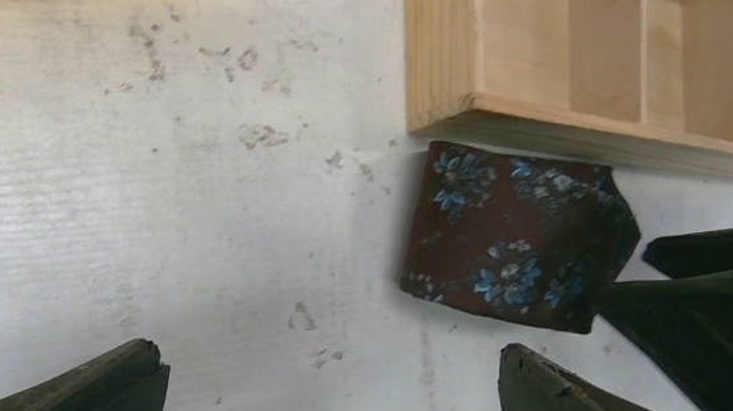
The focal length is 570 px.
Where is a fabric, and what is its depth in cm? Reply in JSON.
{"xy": [526, 234], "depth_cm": 23.7}
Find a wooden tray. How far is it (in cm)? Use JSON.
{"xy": [665, 67], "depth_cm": 36.8}
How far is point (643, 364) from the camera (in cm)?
36.2
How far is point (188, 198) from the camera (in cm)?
22.6
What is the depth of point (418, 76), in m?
0.266
